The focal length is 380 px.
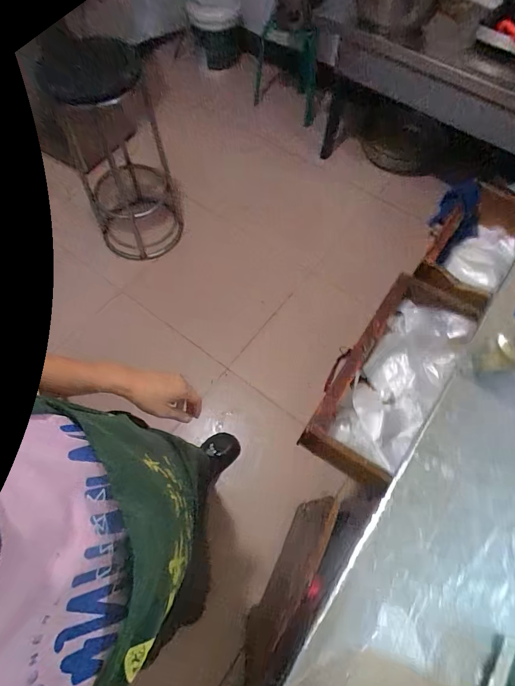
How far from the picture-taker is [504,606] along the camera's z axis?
48.5 centimetres

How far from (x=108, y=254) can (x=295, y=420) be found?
1181mm

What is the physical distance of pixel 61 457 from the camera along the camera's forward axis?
0.855 ft

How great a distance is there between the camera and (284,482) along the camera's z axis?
4.294 feet

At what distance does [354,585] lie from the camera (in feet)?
1.632

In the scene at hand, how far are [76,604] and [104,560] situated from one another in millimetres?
30

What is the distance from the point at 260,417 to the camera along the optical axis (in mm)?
1427

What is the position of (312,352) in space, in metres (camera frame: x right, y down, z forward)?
(0.215, 0.036, 1.478)

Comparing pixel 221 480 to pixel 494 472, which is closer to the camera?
pixel 494 472

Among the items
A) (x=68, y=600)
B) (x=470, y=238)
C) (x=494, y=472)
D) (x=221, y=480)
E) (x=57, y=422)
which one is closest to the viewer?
(x=68, y=600)

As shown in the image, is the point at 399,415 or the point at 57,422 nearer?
the point at 57,422

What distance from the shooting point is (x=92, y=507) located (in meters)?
0.266

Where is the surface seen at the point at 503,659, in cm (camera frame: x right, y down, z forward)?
(29.3, 37.7, 45.0)

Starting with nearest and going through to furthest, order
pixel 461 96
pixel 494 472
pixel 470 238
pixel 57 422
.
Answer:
pixel 57 422 < pixel 494 472 < pixel 470 238 < pixel 461 96

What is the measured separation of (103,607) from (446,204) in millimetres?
975

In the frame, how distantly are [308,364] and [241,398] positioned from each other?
0.292 metres

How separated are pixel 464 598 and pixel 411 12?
188.0 cm

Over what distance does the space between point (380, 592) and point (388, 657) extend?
2.69 inches

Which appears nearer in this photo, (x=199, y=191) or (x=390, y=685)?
(x=390, y=685)

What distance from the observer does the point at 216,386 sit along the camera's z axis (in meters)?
1.495

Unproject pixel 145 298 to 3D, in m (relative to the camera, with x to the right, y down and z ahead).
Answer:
(-0.511, -0.203, 1.731)

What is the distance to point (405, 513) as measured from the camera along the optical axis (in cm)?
55.3

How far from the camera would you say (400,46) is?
1593 millimetres
